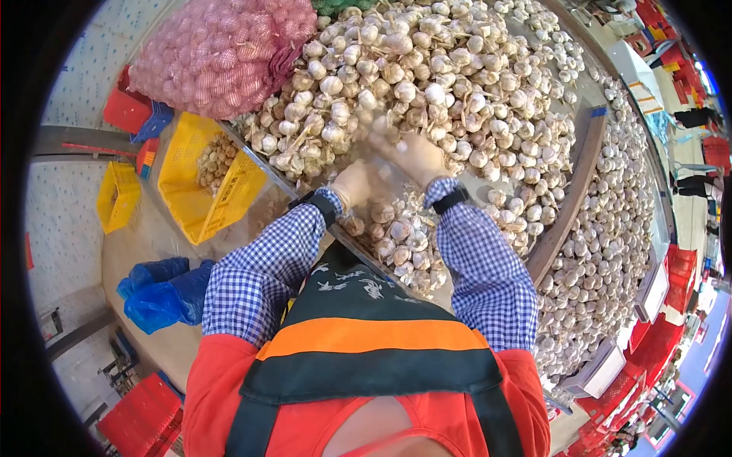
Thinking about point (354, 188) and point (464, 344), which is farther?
point (354, 188)

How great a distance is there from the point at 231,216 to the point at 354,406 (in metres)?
1.112

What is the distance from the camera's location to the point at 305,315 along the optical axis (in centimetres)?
23.4

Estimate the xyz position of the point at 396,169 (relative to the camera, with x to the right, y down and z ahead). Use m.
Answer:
(0.030, -0.135, 0.534)

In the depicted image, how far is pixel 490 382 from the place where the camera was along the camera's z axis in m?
0.183

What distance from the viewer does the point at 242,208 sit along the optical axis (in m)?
1.058

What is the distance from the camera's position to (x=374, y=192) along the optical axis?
52.2 cm

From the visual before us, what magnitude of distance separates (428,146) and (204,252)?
8.545 ft

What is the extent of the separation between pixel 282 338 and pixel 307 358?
1.71 inches

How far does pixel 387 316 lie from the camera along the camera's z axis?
255 millimetres

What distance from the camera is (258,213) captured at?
159.8 cm

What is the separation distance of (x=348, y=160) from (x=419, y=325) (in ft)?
1.383

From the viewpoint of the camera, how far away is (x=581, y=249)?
1.741 ft

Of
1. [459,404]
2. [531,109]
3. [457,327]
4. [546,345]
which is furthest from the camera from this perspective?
[546,345]

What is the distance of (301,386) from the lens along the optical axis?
0.157 meters

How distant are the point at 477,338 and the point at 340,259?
0.347 meters

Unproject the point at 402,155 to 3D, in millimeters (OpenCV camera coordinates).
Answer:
(35, -139, 434)

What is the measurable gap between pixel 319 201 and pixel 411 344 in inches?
10.76

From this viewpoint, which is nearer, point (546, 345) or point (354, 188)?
point (354, 188)

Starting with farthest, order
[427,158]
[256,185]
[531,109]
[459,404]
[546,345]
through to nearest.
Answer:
[256,185], [546,345], [531,109], [427,158], [459,404]

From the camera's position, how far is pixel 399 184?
21.80 inches

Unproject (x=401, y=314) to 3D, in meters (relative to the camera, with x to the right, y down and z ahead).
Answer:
(0.021, 0.102, 0.263)

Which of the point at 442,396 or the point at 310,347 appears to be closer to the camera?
the point at 442,396
